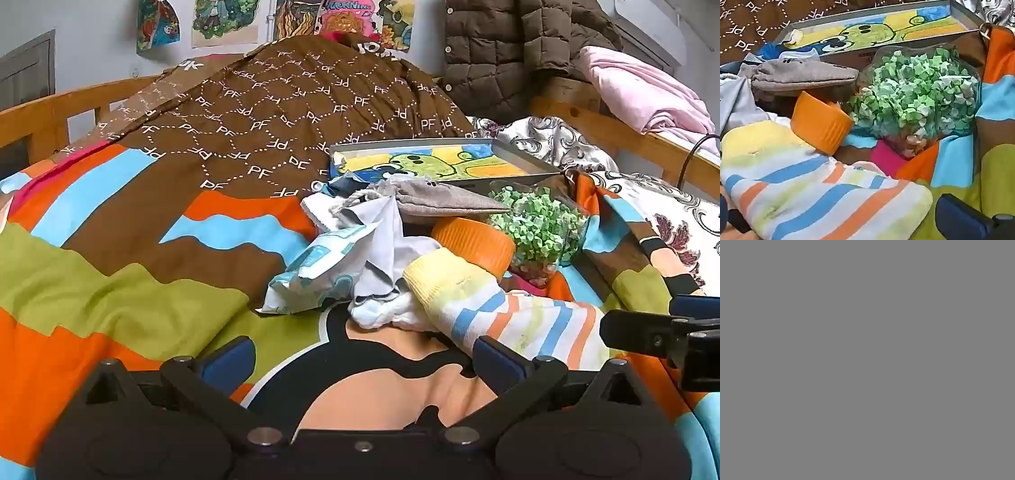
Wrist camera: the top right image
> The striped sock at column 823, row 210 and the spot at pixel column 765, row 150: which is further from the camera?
The spot at pixel column 765, row 150.
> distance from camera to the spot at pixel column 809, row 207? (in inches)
About 9.7 inches.
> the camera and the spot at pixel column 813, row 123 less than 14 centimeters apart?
No.
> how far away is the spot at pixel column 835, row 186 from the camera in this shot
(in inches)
About 10.3 inches.
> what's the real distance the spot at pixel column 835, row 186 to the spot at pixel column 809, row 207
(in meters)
About 0.029 meters.
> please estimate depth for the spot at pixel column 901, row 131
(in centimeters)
About 35.5 centimeters.
